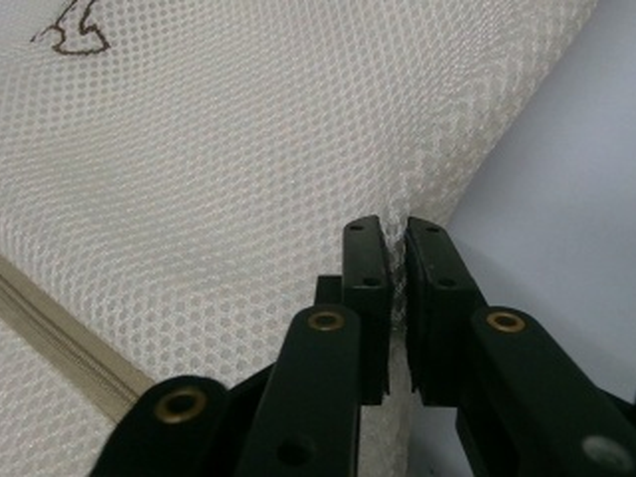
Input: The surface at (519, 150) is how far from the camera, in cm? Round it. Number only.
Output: 12
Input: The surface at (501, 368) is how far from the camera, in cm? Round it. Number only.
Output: 6
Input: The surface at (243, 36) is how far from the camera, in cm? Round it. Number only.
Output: 19
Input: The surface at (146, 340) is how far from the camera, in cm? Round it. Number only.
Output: 13
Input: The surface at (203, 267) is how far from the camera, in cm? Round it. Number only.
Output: 14
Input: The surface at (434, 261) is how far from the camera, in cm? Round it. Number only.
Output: 8
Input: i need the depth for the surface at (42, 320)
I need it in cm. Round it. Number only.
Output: 16
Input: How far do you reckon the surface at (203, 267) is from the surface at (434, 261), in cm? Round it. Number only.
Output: 8
